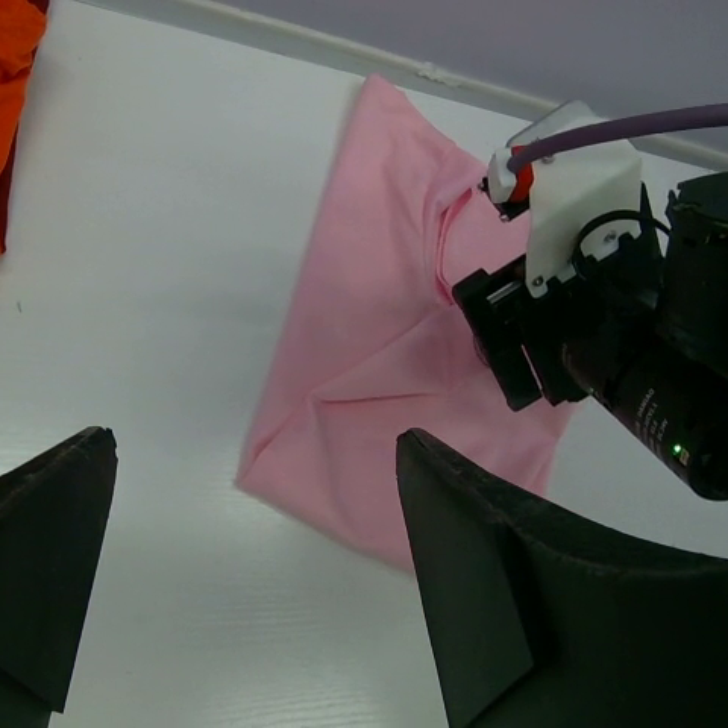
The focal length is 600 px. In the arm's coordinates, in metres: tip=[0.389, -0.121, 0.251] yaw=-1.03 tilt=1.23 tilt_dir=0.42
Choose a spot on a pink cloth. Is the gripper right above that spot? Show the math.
Pink cloth: at (375, 360)
Spot straight below the gripper: (148, 513)
Offset right in the picture ≈ 0.155 m
Offset up in the picture ≈ 0.112 m
Picture right, in the arm's axes = (cos(yaw), sin(yaw)) = (cos(-1.03), sin(-1.03)) = (0.515, -0.857)
Picture up, in the arm's axes = (-sin(yaw), cos(yaw)) = (0.857, 0.515)
Move = offset right * picture right + offset up * picture up = 0.155 * (0.515, -0.857) + 0.112 * (0.857, 0.515) = (0.176, -0.075) m
Goal = tip + move = (0.389, -0.121) + (0.176, -0.075) = (0.565, -0.196) m
Length of the move = sqrt(0.176^2 + (-0.075)^2) = 0.191 m
Lined up (within 0.02 m)? 0.191 >= 0.02, so no
